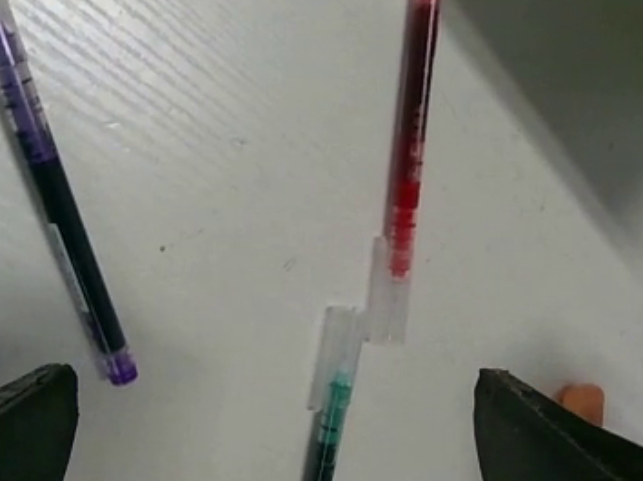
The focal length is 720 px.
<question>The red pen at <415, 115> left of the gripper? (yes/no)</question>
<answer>No.</answer>
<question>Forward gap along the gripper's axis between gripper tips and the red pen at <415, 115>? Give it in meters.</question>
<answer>About 0.142 meters along the axis.</answer>
